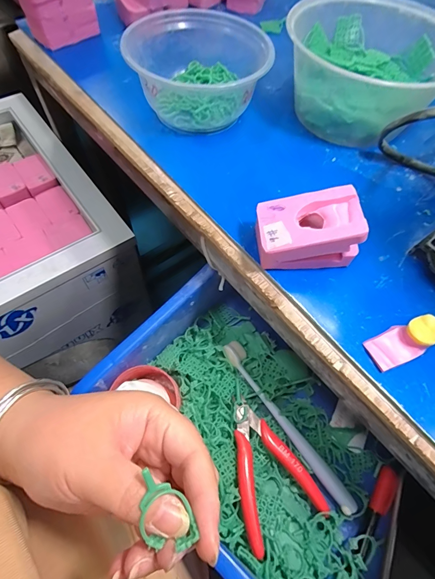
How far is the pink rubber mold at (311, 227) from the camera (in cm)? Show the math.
Edge pixels: (255, 227), (368, 227)
Actual span across the view ≈ 8.4 cm
Apparent span = 368 − 255 = 113 px
Focal length ≈ 320 px
Depth = focal length × actual span / apparent span = 320 × 8.4 / 113 = 23.8 cm
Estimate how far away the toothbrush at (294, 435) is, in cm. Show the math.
Edge pixels: (227, 343), (353, 514)
Actual span across the view ≈ 20.4 cm
Apparent span = √((353 − 227)² + (514 − 343)²) = 212 px
Depth = focal length × actual span / apparent span = 320 × 20.4 / 212 = 30.8 cm
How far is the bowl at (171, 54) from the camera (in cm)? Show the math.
Edge pixels: (121, 56), (275, 56)
Actual span across the view ≈ 15.3 cm
Apparent span = 275 − 121 = 154 px
Depth = focal length × actual span / apparent span = 320 × 15.3 / 154 = 31.8 cm
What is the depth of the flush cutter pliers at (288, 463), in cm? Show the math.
Edge pixels: (245, 403), (321, 512)
Actual span across the view ≈ 11.9 cm
Apparent span = √((321 − 245)² + (512 − 403)²) = 133 px
Depth = focal length × actual span / apparent span = 320 × 11.9 / 133 = 28.6 cm
